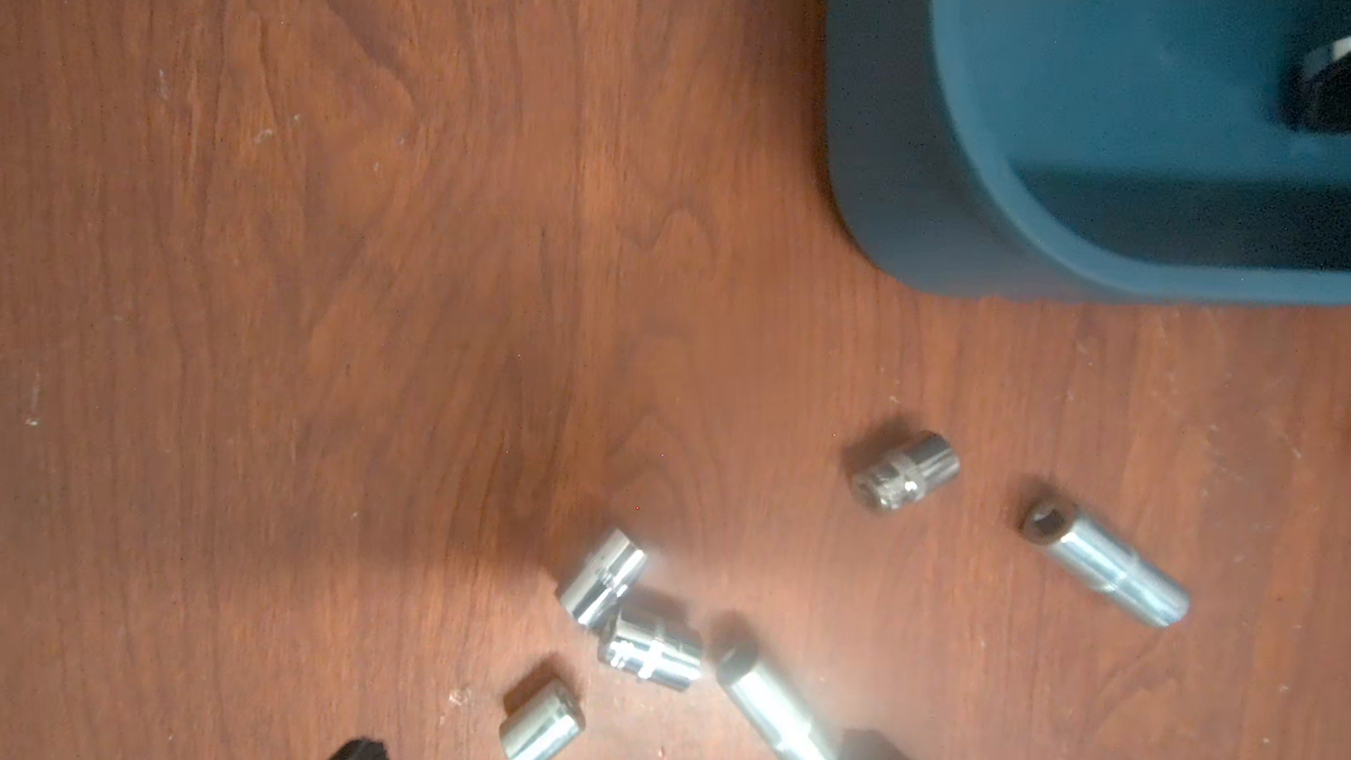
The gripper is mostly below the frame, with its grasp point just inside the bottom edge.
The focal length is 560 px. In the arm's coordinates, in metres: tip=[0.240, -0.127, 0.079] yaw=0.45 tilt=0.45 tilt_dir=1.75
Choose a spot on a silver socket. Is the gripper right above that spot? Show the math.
Silver socket: at (1095, 555)
Going straight down, the gripper lands at: (593, 619)
Error right in the picture ≈ 0.151 m
Error up in the picture ≈ 0.012 m
Picture right, in the arm's axes = (cos(yaw), sin(yaw)) = (cos(0.45), sin(0.45)) = (0.900, 0.435)
Picture up, in the arm's axes = (-sin(yaw), cos(yaw)) = (-0.435, 0.900)
Move = error right · picture right + error up · picture up = 0.151 · (0.900, 0.435) + 0.012 · (-0.435, 0.900) = (0.131, 0.076) m
New position = tip + move = (0.240, -0.127) + (0.131, 0.076) = (0.371, -0.051) m
Distance to move = √(0.131² + 0.076²) = 0.151 m
Lined up (within 0.02 m)? 0.151 ≥ 0.02, so no
